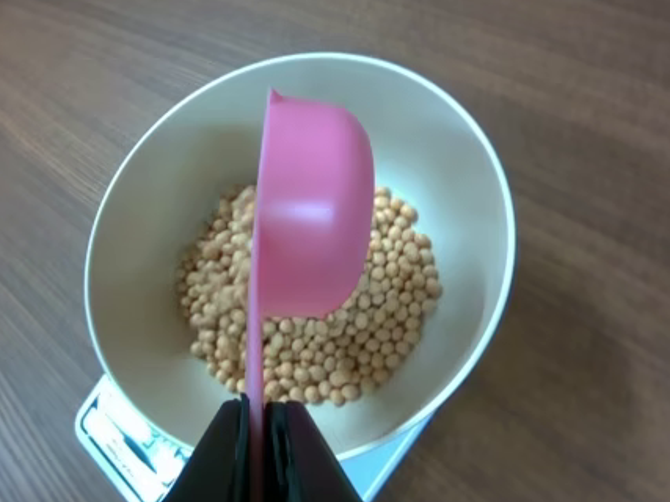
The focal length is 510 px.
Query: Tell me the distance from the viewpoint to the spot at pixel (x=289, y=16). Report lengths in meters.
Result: 0.373m or so.
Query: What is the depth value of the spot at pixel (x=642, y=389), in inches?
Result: 9.5in from the camera.
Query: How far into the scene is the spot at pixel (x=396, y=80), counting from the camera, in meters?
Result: I'd say 0.205m.
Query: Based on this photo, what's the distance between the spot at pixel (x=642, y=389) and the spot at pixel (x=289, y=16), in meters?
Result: Roughly 0.317m in a straight line.
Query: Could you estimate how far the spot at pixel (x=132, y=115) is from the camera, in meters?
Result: Depth: 0.372m.
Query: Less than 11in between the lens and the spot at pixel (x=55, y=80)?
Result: no
